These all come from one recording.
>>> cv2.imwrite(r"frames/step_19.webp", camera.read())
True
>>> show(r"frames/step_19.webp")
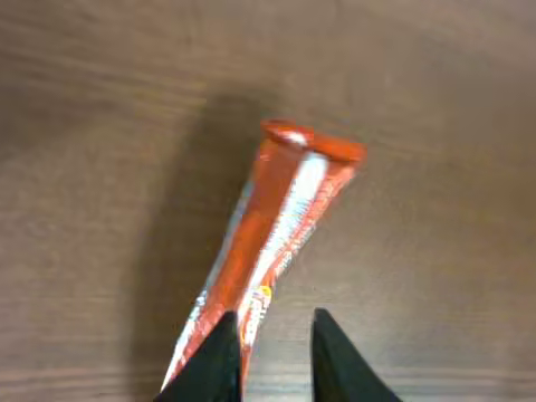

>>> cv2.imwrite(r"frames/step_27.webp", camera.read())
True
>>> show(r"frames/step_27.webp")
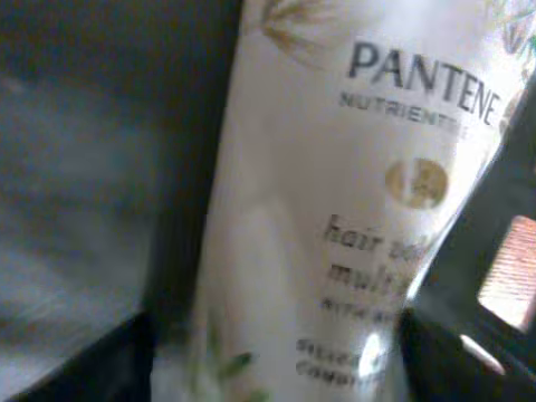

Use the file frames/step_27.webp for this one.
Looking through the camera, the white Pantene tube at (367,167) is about 6.3 cm away.
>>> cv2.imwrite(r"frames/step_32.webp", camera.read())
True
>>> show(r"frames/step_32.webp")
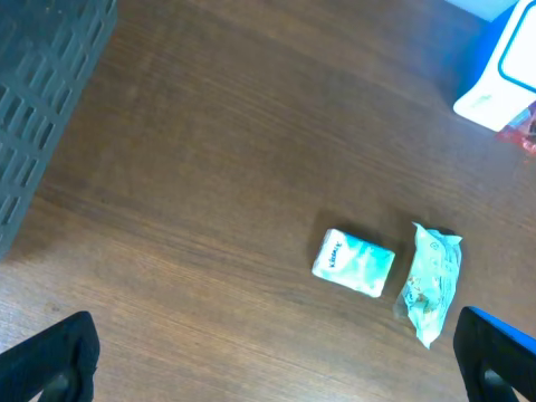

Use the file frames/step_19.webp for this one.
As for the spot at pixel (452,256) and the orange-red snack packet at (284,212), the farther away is the spot at pixel (452,256).
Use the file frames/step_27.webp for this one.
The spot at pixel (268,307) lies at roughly 7.3 cm from the camera.
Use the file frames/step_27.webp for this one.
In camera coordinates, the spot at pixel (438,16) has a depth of 5.9 cm.
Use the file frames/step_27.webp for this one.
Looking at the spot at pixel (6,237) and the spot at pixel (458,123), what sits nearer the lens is the spot at pixel (458,123).
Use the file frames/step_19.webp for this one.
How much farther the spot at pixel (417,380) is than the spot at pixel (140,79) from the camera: 3.7 cm.
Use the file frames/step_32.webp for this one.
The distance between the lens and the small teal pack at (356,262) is 38.1 cm.
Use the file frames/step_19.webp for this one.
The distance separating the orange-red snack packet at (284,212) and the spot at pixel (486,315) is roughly 18.6 cm.
